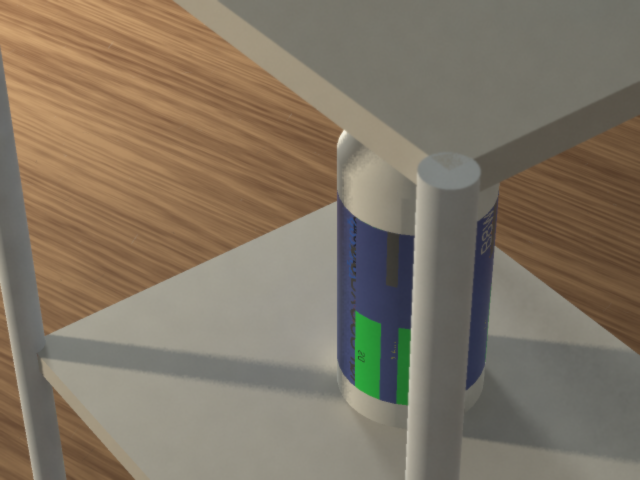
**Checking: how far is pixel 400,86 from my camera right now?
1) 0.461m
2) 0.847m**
1) 0.461m

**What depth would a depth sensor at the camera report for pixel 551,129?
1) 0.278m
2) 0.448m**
2) 0.448m

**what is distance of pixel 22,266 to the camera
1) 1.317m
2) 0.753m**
2) 0.753m

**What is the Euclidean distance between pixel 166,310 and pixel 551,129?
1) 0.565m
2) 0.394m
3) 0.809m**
2) 0.394m

